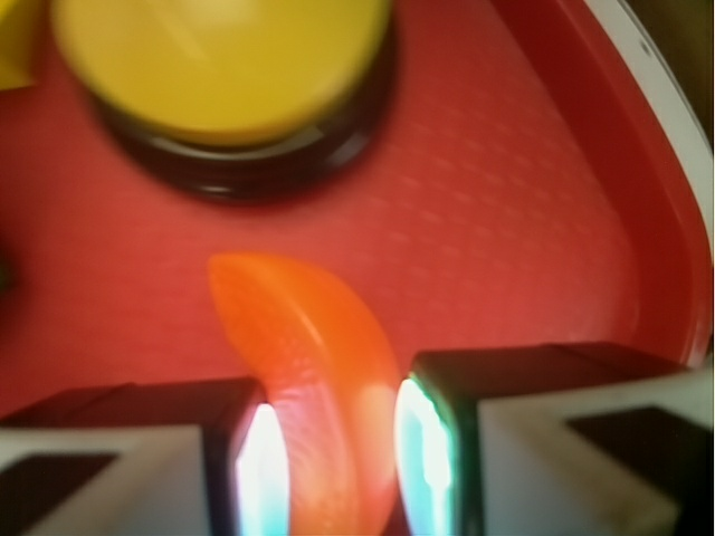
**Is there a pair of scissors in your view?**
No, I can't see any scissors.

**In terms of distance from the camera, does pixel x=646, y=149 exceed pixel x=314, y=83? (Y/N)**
Y

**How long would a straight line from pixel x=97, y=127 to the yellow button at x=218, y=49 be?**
Roughly 0.05 m

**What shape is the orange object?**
It is curved like a crescent.

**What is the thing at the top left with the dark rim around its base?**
It is a round yellow object with a black base, resembling a push button.

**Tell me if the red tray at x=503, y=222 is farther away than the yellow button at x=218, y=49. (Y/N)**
Y

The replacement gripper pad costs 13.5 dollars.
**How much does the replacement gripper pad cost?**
It costs 13.5 dollars.

